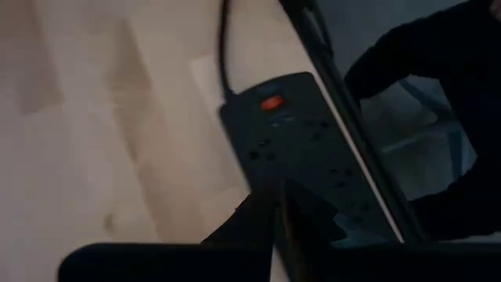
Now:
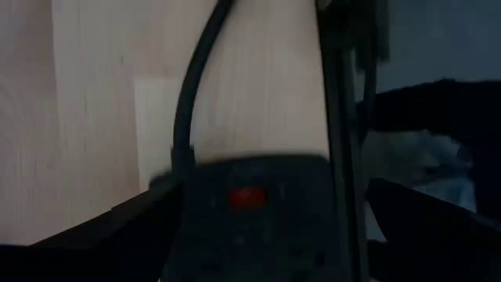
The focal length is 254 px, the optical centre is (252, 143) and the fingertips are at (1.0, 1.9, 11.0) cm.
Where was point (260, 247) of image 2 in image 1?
[290, 127]
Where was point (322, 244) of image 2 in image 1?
[322, 115]
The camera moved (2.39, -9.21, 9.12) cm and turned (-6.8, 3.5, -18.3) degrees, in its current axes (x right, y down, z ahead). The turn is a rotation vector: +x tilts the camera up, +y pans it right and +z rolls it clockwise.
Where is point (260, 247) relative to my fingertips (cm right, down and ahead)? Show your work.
In image 1: (290, 127)
Lens distortion: small
With the camera's turn undone = (290, 127) rotated by (6.8, -3.5, 18.3) degrees = (283, 108)
Shift in y = 108 - 247 = -139 px
Pixels from centre = 108 - 143 = -35 px
Depth = (focal length · move down - pixels from centre · move ahead) / shift = (254 · (-9.21) - (-35) · 9.12) / (-139) = (-2339.34 - (-319.2)) / (-139) = -2020.14 / (-139) = 14.5 cm
Right of the camera = (x - centre x) · depth / focal length = (260 - 252) · 14.5 / 254 = 0.5 cm
Down from the camera = (y - centre y) · depth / focal length = (247 - 143) · 14.5 / 254 = 5.9 cm
From the fingertips = (right, down, depth) - fingertips = (0.5, 5.9, 14.5) - (1.0, 1.9, 11.0) = (-0.5, 4.0, 3.5) cm
Between the fingers? no
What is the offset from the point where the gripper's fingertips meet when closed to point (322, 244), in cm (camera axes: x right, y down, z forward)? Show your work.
In image 1: (322, 115)
Lens distortion: small
With the camera's turn undone = (322, 115) rotated by (6.8, -3.5, 18.3) degrees = (317, 106)
Shift in y = 106 - 244 = -138 px
Pixels from centre = 106 - 143 = -37 px
Depth = (focal length · move down - pixels from centre · move ahead) / shift = (254 · (-9.21) - (-37) · 9.12) / (-138) = (-2339.34 - (-337.44)) / (-138) = -2001.9 / (-138) = 14.5 cm
Right of the camera = (x - centre x) · depth / focal length = (322 - 252) · 14.5 / 254 = 4.0 cm
Down from the camera = (y - centre y) · depth / focal length = (244 - 143) · 14.5 / 254 = 5.8 cm
From the fingertips = (right, down, depth) - fingertips = (4.0, 5.8, 14.5) - (1.0, 1.9, 11.0) = (3.0, 3.9, 3.5) cm
Between the fingers? no
